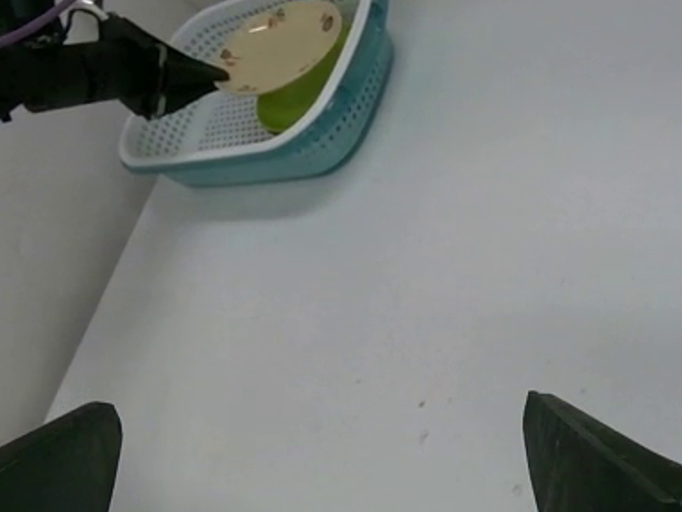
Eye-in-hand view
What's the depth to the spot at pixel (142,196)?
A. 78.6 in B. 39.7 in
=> B.
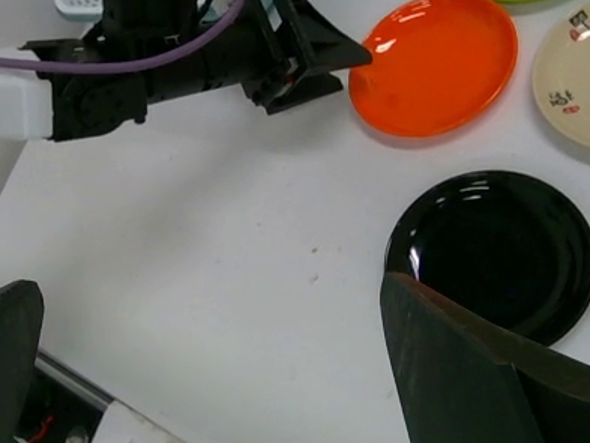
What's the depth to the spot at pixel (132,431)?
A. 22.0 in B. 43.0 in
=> A.
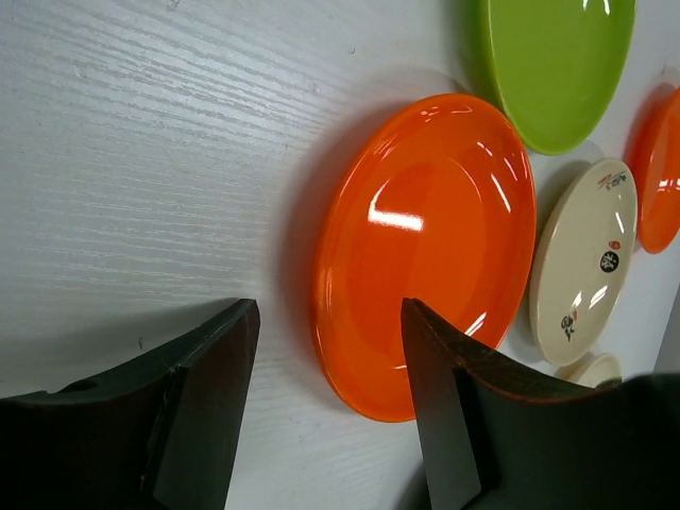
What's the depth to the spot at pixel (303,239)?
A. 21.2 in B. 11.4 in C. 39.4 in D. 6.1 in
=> D.
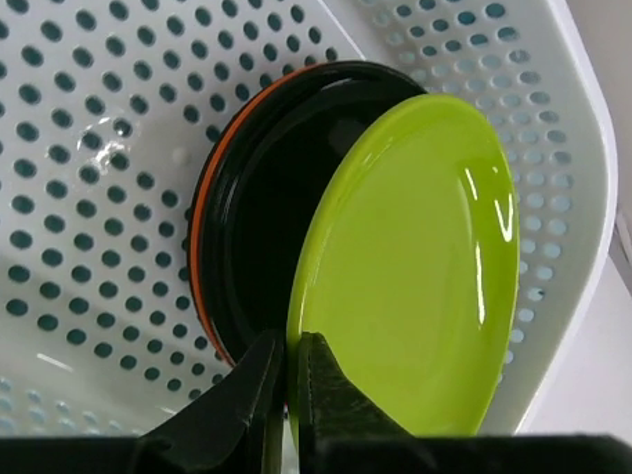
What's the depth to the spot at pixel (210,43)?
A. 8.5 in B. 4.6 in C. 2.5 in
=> A.
